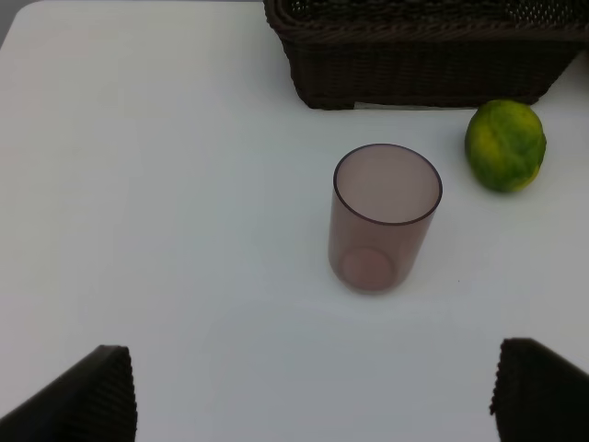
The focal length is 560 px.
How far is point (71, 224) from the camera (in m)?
0.440
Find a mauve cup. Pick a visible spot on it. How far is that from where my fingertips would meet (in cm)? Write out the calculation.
Where the fingertips would meet: at (314, 360), depth ≈ 12.4 cm
Mauve cup: at (387, 188), depth ≈ 36.8 cm
Ahead = object depth - fingertip depth = 36.8 - 12.4 = 24.4 cm
Right of the fingertips ≈ 5.5 cm
Down from the fingertips ≈ -5.4 cm
Total distance = √(ahead² + right² + down²) = √(24.4² + 5.5² + (-5.4)²) = 25.6 cm
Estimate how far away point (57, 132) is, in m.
0.503
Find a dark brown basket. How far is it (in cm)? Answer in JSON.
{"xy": [414, 52], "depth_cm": 46.2}
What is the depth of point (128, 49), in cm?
58.2
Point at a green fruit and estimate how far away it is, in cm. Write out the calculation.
Position in the image: (506, 140)
Opposite edges: (506, 100), (506, 191)
Size in pixels = 191 - 100 = 91 px
True size ≈ 7.2 cm
Depth = focal length × true size / size in pixels = 560 × 7.2 / 91 = 44.3 cm
